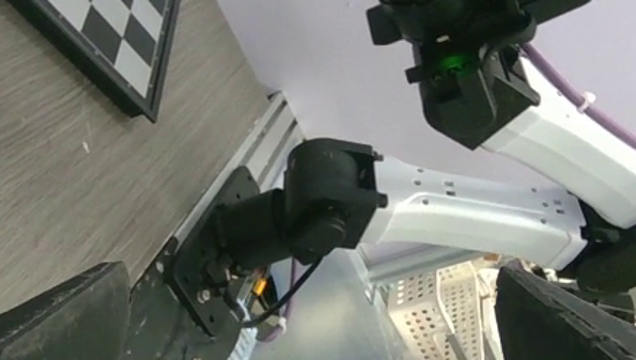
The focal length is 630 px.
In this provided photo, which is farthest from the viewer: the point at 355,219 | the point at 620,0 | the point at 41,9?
the point at 620,0

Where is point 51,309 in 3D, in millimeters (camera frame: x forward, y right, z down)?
(107, -46, 22)

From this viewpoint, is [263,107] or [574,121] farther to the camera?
[263,107]

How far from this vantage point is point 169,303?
1.545 ft

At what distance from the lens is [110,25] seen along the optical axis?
0.49 metres

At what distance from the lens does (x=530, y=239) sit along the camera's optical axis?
0.53 m

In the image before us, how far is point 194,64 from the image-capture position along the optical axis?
0.64 metres

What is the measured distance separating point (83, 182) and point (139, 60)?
0.13 meters

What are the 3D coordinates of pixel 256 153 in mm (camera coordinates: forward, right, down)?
(698, -68, -29)

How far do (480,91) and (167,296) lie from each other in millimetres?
269

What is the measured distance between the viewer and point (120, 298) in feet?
0.46

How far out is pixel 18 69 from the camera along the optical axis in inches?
16.16

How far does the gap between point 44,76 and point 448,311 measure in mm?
712

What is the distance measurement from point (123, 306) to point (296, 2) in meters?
0.67

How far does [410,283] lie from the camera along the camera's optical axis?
942 millimetres

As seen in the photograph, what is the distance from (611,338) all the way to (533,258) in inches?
18.68

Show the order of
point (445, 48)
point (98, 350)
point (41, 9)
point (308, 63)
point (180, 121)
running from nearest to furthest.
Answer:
point (98, 350) → point (445, 48) → point (41, 9) → point (180, 121) → point (308, 63)

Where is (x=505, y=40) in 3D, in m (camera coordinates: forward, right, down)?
(0.378, 0.112, -0.084)

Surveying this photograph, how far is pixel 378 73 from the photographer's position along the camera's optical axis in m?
0.80

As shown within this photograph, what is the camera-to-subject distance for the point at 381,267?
0.90m

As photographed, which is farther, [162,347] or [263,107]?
[263,107]

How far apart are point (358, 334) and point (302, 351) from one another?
0.564ft

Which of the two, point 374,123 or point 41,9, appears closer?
point 41,9
